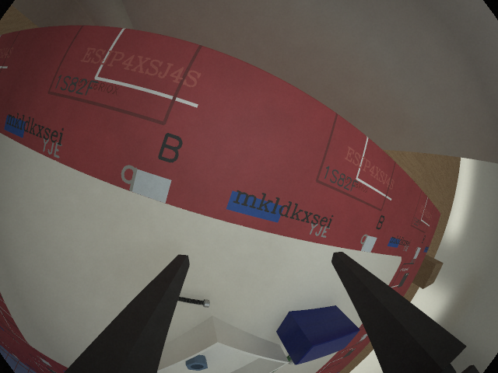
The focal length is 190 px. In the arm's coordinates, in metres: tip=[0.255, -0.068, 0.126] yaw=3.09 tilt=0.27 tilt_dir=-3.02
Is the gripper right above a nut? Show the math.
Nut: at (197, 360)
Where the gripper would land: (242, 230)
Gap right in the image ≈ -0.062 m
Gap up in the image ≈ -0.173 m
Image right, in the arm's axes = (cos(yaw), sin(yaw)) = (cos(3.09), sin(3.09)) = (-0.999, 0.052)
Image up, in the arm's axes = (-sin(yaw), cos(yaw)) = (-0.052, -0.999)
Move = gap right · image right + gap up · image up = -0.062 · (-0.999, 0.052) + (-0.173) · (-0.052, -0.999) = (0.071, 0.170) m
Goal = tip + move = (0.255, -0.068) + (0.071, 0.170) = (0.326, 0.102) m
Distance to move = √(0.071² + 0.170²) = 0.184 m
Lined up (within 0.02 m)? 0.184 ≥ 0.02, so no
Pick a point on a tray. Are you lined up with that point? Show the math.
Tray: at (221, 355)
Where the gripper would land: (242, 230)
Gap right in the image ≈ -0.032 m
Gap up in the image ≈ -0.185 m
Image right, in the arm's axes = (cos(yaw), sin(yaw)) = (cos(3.09), sin(3.09)) = (-0.999, 0.052)
Image up, in the arm's axes = (-sin(yaw), cos(yaw)) = (-0.052, -0.999)
Move = gap right · image right + gap up · image up = -0.032 · (-0.999, 0.052) + (-0.185) · (-0.052, -0.999) = (0.042, 0.183) m
Goal = tip + move = (0.255, -0.068) + (0.042, 0.183) = (0.297, 0.115) m
Distance to move = √(0.042² + 0.183²) = 0.188 m
Lined up (within 0.02 m)? 0.188 ≥ 0.02, so no
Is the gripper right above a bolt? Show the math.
Bolt: at (195, 301)
Where the gripper would land: (242, 230)
Gap right in the image ≈ -0.046 m
Gap up in the image ≈ -0.066 m
Image right, in the arm's axes = (cos(yaw), sin(yaw)) = (cos(3.09), sin(3.09)) = (-0.999, 0.052)
Image up, in the arm's axes = (-sin(yaw), cos(yaw)) = (-0.052, -0.999)
Move = gap right · image right + gap up · image up = -0.046 · (-0.999, 0.052) + (-0.066) · (-0.052, -0.999) = (0.049, 0.064) m
Goal = tip + move = (0.255, -0.068) + (0.049, 0.064) = (0.304, -0.004) m
Distance to move = √(0.049² + 0.064²) = 0.081 m
Lined up (within 0.02 m)? 0.081 ≥ 0.02, so no
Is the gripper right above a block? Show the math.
Block: at (315, 332)
Where the gripper would land: (242, 230)
Gap right in the image ≈ 0.069 m
Gap up in the image ≈ -0.121 m
Image right, in the arm's axes = (cos(yaw), sin(yaw)) = (cos(3.09), sin(3.09)) = (-0.999, 0.052)
Image up, in the arm's axes = (-sin(yaw), cos(yaw)) = (-0.052, -0.999)
Move = gap right · image right + gap up · image up = 0.069 · (-0.999, 0.052) + (-0.121) · (-0.052, -0.999) = (-0.063, 0.124) m
Goal = tip + move = (0.255, -0.068) + (-0.063, 0.124) = (0.192, 0.056) m
Distance to move = √((-0.063)² + 0.124²) = 0.139 m
Lined up (within 0.02 m)? 0.139 ≥ 0.02, so no
